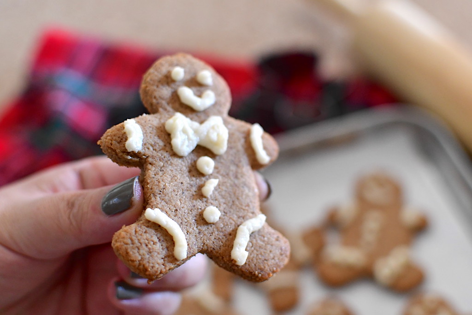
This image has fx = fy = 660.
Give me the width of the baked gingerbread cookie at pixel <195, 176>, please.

6.8 centimetres

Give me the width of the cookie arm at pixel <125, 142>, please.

1.7 centimetres

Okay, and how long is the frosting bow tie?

2.4 centimetres

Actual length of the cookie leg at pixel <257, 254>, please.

3.0 centimetres

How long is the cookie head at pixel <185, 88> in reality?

3.5 centimetres

